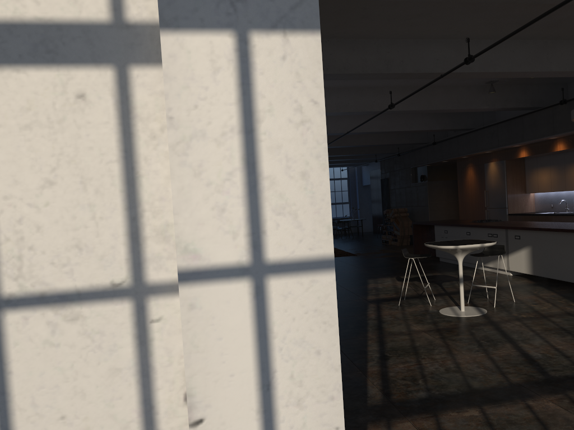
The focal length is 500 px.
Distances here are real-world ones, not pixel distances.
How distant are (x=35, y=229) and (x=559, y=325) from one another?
5.89m

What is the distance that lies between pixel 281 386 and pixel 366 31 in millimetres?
6543

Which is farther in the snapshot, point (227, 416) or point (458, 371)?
point (458, 371)

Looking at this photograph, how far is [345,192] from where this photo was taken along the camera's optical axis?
27.0 meters

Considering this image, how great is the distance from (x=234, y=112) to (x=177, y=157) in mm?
181

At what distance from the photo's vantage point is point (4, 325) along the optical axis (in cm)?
128

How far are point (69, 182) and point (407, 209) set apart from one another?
1735 centimetres

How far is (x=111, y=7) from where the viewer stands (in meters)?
1.31

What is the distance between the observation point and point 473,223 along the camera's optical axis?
11090 millimetres

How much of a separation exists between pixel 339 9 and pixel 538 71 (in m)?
3.70

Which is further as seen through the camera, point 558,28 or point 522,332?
point 558,28

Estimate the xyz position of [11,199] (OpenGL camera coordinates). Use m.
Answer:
(-0.76, 0.07, -1.28)

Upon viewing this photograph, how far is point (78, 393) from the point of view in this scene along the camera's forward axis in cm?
132

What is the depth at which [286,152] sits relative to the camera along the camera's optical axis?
4.20 ft

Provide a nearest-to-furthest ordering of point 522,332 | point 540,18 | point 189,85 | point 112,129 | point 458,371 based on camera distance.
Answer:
point 189,85 → point 112,129 → point 458,371 → point 540,18 → point 522,332

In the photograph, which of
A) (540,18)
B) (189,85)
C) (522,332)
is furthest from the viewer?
(522,332)

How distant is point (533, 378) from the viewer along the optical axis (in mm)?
4174

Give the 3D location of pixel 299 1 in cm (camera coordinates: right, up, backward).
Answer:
(-2, 58, -128)

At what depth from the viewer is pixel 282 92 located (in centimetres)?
127

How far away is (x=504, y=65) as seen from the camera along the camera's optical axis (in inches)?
305

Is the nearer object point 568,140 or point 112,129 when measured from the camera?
point 112,129

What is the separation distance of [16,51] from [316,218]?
882mm

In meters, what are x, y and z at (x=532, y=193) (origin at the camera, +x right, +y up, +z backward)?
(5.89, 0.85, -13.01)
